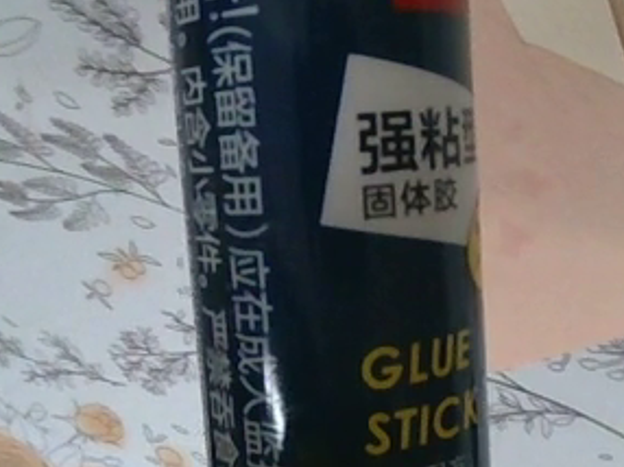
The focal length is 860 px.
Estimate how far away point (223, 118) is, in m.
0.06
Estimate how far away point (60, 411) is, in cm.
28.3
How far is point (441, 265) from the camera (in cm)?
6.5
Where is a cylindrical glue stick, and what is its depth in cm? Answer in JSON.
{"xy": [315, 145], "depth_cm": 6.1}
